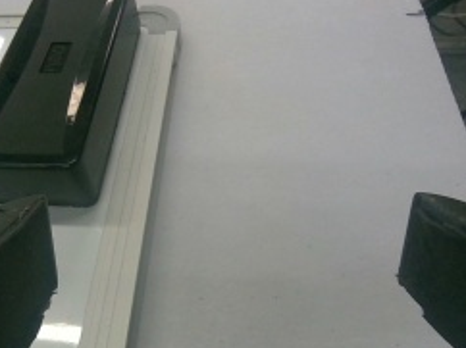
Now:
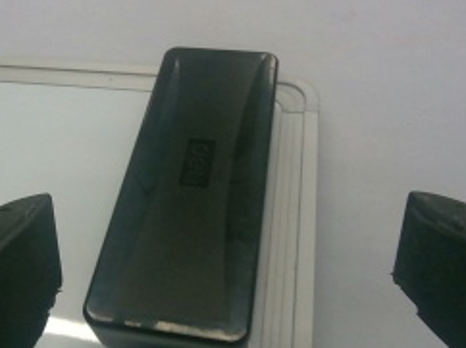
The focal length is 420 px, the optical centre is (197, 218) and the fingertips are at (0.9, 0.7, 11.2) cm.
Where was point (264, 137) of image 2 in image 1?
[112, 35]
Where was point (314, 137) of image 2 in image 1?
[172, 48]
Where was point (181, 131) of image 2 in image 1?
[46, 37]
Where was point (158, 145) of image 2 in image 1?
[26, 47]
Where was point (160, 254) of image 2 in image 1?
[18, 117]
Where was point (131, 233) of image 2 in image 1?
out of view
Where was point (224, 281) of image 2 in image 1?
[65, 129]
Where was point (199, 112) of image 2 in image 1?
[62, 22]
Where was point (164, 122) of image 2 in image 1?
[33, 32]
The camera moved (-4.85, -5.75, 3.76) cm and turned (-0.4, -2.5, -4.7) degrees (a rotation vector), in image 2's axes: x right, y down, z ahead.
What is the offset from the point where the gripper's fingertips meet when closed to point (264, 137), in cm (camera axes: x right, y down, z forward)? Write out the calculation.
Match in image 1: (112, 35)
Lens distortion: small
Without the rotation = (112, 35) rotated by (0.4, 2.5, 4.7) degrees = (146, 27)
Disparity in x = 146 - 264 = -118 px
Pixels from centre = 146 - 197 = -51 px
Depth = (focal length · move right - pixels from centre · move ahead) / disparity = (420 · (-4.85) - (-51) · 3.76) / (-118) = (-2037 - (-191.76)) / (-118) = -1845.24 / (-118) = 15.6 cm
Right of the camera = (x - centre x) · depth / focal length = (264 - 197) · 15.6 / 420 = 2.5 cm
Down from the camera = (y - centre y) · depth / focal length = (137 - 218) · 15.6 / 420 = -3.0 cm
From the fingertips = (right, down, depth) - fingertips = (2.5, -3.0, 15.6) - (0.9, 0.7, 11.2) = (1.6, -3.7, 4.4) cm
If I closed now, would that point be between the fingertips? no
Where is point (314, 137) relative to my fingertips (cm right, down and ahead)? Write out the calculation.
Match in image 1: (172, 48)
Lens distortion: small
Without the rotation = (172, 48) rotated by (0.4, 2.5, 4.7) degrees = (204, 44)
Disparity in x = 204 - 314 = -110 px
Pixels from centre = 204 - 197 = 7 px
Depth = (focal length · move right - pixels from centre · move ahead) / disparity = (420 · (-4.85) - 7 · 3.76) / (-110) = (-2037 - 26.32) / (-110) = -2063.32 / (-110) = 18.8 cm
Right of the camera = (x - centre x) · depth / focal length = (314 - 197) · 18.8 / 420 = 5.2 cm
Down from the camera = (y - centre y) · depth / focal length = (137 - 218) · 18.8 / 420 = -3.6 cm
From the fingertips = (right, down, depth) - fingertips = (5.2, -3.6, 18.8) - (0.9, 0.7, 11.2) = (4.3, -4.3, 7.6) cm
If I closed now, would that point be between the fingertips? no
